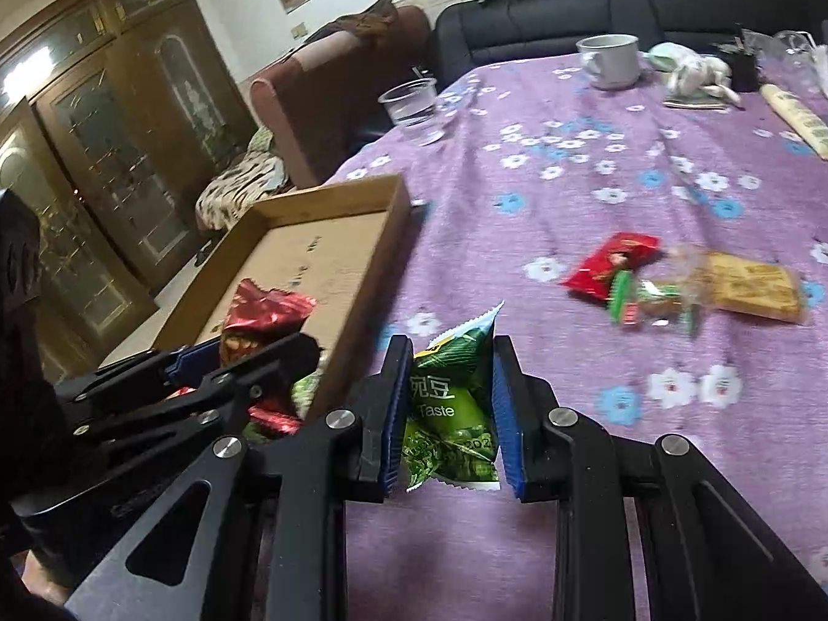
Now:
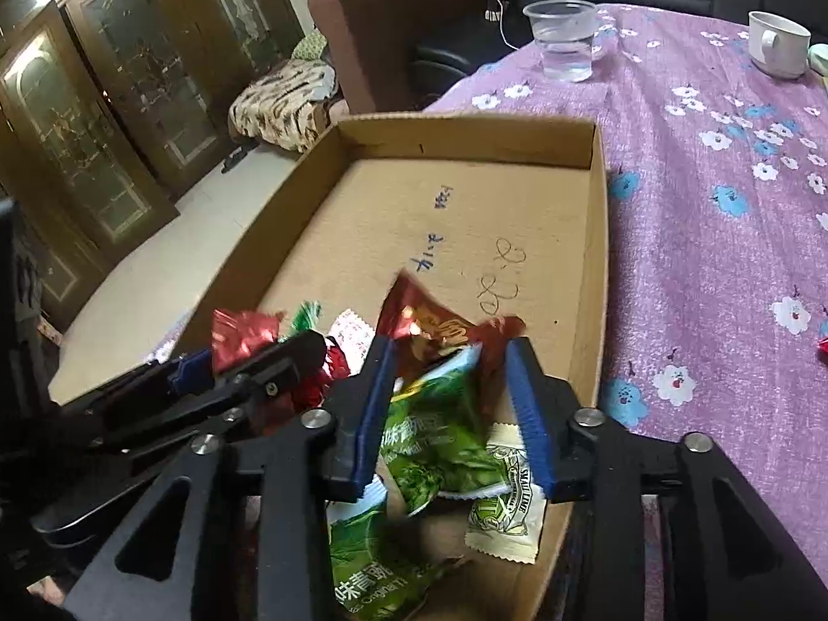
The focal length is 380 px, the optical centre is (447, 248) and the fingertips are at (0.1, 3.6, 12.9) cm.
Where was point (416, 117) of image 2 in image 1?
[297, 195]
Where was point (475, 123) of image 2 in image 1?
[331, 192]
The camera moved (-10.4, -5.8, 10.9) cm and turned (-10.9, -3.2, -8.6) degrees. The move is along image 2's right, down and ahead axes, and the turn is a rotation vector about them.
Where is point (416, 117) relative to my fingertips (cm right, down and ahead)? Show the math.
Same point in image 1: (297, 195)
Lens distortion: too large to triangulate
Depth by eye ≈ 26.5 cm
Right of the camera ≈ -2.3 cm
Down from the camera ≈ -9.6 cm
Offset = (right, down, depth) - fingertips = (-2.3, -9.6, 26.5) - (0.1, 3.6, 12.9) = (-2.4, -13.2, 13.6) cm
Would closing now pinch that exact spot? no
